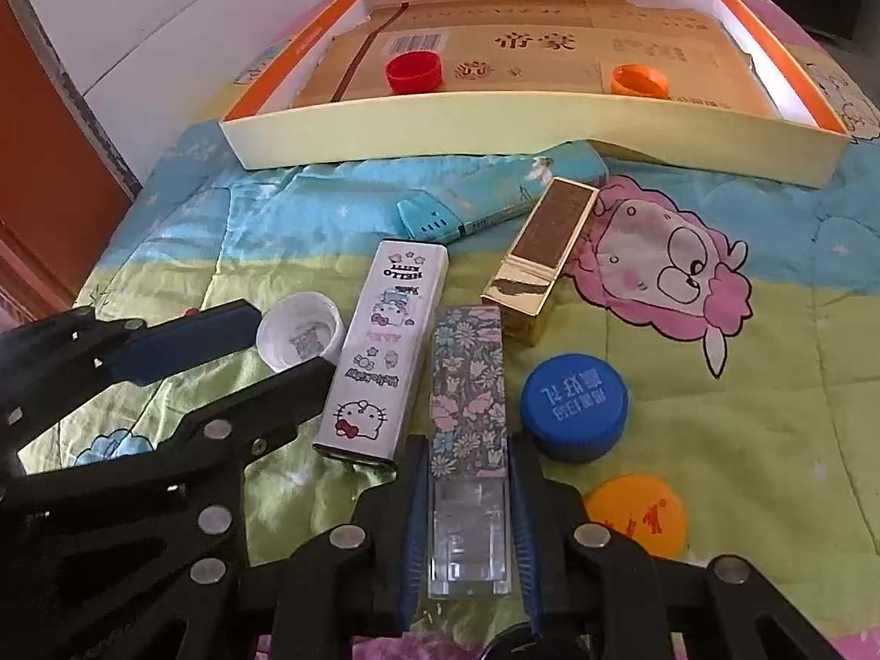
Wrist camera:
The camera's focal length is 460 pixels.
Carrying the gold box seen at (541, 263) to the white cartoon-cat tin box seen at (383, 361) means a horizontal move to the left in the frame.
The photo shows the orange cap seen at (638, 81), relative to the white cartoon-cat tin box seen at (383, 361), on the right.
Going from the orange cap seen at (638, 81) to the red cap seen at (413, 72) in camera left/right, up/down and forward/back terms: 12.1cm left, 1.7cm up and 2.8cm forward.
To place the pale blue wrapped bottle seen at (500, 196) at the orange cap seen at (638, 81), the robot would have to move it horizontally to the right in the image.
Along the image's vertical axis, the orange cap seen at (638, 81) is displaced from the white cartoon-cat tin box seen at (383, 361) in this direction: up.
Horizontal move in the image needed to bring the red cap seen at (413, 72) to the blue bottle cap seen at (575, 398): right.
